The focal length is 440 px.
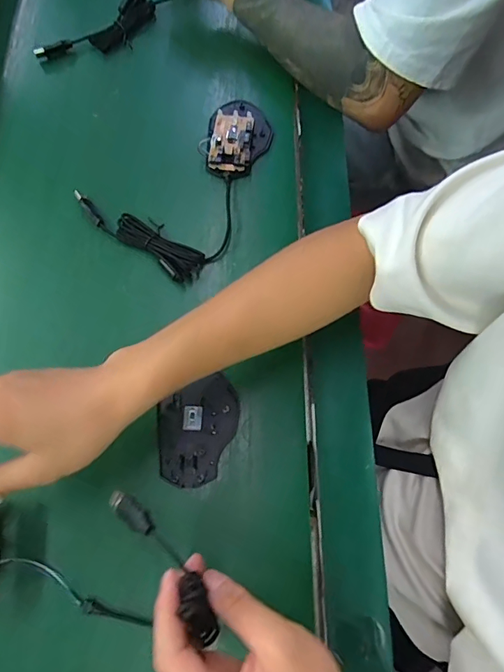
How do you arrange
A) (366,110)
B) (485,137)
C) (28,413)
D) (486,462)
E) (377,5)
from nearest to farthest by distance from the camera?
(28,413)
(486,462)
(377,5)
(366,110)
(485,137)

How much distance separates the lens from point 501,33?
0.534 meters

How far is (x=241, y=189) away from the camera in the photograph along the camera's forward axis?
0.501 metres

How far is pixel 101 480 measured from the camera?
400 mm

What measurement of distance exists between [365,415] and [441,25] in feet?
1.247

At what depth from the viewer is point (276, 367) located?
42.5 cm

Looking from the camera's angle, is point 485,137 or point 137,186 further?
point 485,137

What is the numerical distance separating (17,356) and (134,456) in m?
0.167

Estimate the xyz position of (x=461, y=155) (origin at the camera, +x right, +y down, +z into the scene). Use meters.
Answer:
(0.313, -0.270, 0.661)

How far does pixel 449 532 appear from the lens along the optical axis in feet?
1.320

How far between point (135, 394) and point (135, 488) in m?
0.129

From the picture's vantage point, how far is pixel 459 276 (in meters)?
0.299

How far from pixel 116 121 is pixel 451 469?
21.36 inches

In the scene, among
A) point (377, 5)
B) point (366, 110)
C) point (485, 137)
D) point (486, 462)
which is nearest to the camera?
point (486, 462)

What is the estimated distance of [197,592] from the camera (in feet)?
0.828

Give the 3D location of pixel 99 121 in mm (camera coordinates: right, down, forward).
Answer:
(-186, -262, 540)

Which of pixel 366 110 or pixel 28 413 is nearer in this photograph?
pixel 28 413

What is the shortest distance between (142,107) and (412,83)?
32.0cm

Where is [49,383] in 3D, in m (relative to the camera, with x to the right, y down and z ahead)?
(-0.137, 0.032, 0.300)

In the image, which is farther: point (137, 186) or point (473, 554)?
point (137, 186)

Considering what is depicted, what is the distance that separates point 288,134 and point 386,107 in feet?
0.379

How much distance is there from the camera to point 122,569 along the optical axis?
14.51 inches

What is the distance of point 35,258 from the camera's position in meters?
0.477
